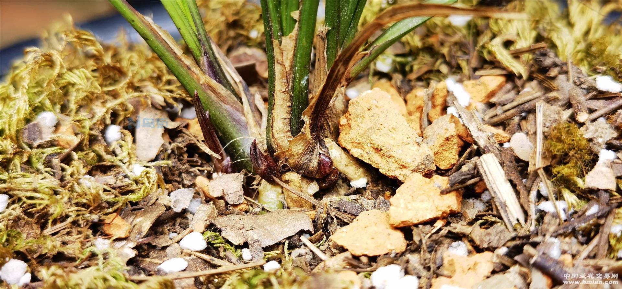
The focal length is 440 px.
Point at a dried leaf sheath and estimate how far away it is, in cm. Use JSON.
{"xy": [340, 76], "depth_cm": 9.3}
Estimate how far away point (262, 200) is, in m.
0.11
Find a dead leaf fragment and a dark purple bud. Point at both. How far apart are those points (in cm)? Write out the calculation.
Dead leaf fragment: pixel (263, 225), depth ≈ 10.3 cm
Dark purple bud: pixel (263, 163), depth ≈ 10.8 cm
Gap across the image ≈ 1.4 cm
Depth gap = 10.8 - 10.3 = 0.5 cm
Distance = sqrt(gap across the image^2 + depth gap^2) = sqrt(1.4^2 + 0.5^2) = 1.5 cm
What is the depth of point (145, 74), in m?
0.13
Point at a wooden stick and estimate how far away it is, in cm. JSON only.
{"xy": [202, 273], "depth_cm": 9.1}
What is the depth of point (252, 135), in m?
0.11
